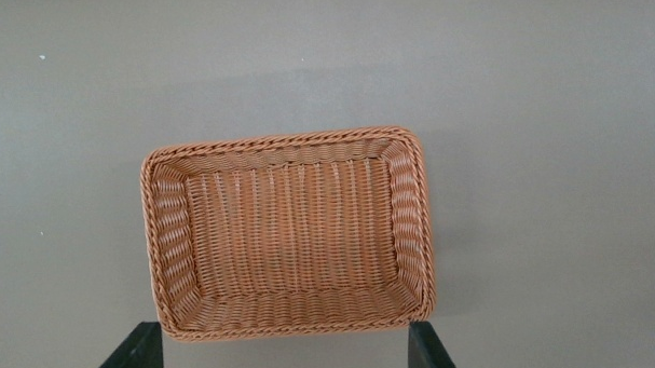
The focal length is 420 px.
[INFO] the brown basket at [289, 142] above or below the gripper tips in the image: Above.
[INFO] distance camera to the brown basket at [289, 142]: 0.482 metres.
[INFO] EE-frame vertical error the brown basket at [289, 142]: Up: 0.069 metres.
